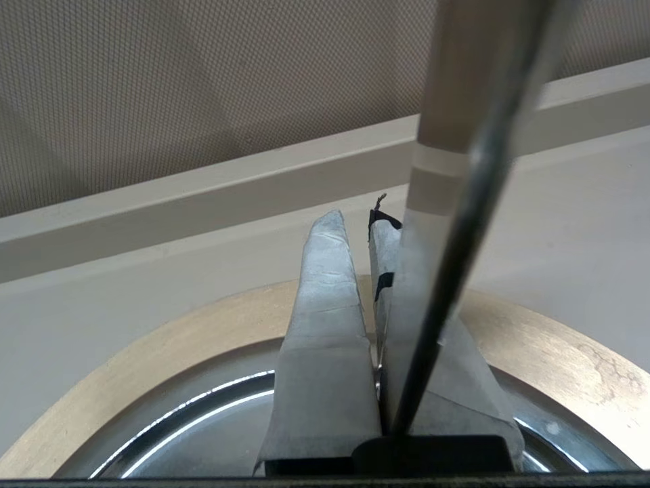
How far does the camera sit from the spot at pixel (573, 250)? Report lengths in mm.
Maybe 182 mm.
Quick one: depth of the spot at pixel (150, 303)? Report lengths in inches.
Approximately 7.6 in.
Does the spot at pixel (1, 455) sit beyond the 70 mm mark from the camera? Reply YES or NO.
YES.
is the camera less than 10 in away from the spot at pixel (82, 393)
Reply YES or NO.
YES.
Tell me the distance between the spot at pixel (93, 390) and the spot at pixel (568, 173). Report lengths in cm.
I'd say 22.2 cm.
